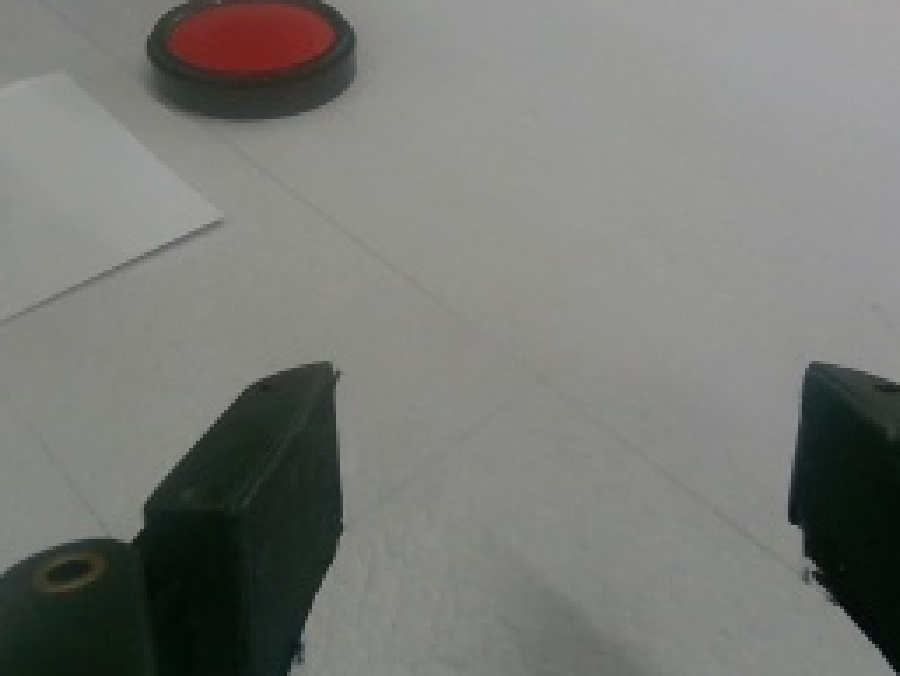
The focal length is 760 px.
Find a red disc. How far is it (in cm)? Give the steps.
Pixel: (246, 36)
Edge pixels: (169, 36), (334, 36)
Span in pixels = 334 − 169 = 165 px
True span ≈ 5.5 cm
Depth = focal length × true span / span in pixels = 760 × 5.5 / 165 = 25.3 cm
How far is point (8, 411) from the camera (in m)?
0.16
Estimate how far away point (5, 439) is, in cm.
16.0
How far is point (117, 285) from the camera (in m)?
0.19
